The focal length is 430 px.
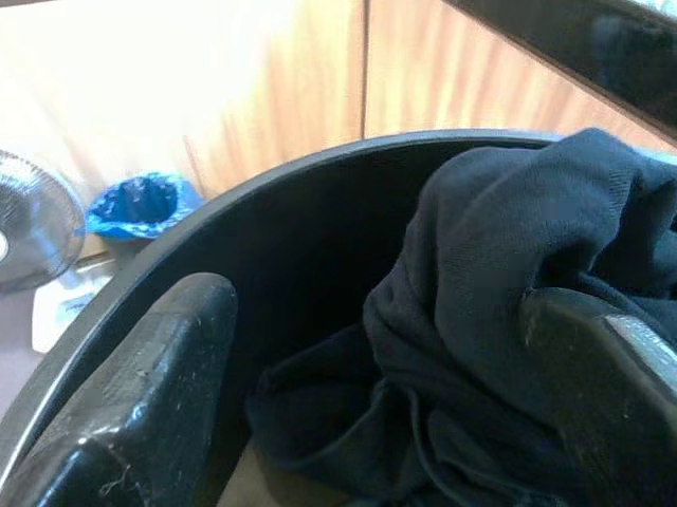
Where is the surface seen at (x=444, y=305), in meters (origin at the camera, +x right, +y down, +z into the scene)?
(0.027, 0.014, 0.116)

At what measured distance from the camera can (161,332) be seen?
70 mm

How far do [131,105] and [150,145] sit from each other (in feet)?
0.362

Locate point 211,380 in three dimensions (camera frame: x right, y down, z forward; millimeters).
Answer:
(-25, 24, 80)

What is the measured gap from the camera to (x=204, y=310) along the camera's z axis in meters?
0.080

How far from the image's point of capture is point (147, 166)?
1.048m

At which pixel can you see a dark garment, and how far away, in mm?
[509,274], 98 mm

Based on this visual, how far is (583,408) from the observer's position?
0.077m

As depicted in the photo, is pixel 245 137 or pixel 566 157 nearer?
pixel 566 157

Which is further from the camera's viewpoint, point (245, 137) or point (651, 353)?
point (245, 137)

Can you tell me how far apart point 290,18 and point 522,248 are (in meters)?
0.948

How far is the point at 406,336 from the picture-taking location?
144 millimetres

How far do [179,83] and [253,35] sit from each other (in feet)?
0.649

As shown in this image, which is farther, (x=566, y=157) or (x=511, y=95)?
(x=511, y=95)

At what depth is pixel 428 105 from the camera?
85.2 centimetres

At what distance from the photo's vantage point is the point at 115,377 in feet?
0.203

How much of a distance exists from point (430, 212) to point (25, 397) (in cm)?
12.5

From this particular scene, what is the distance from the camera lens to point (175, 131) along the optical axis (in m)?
1.016
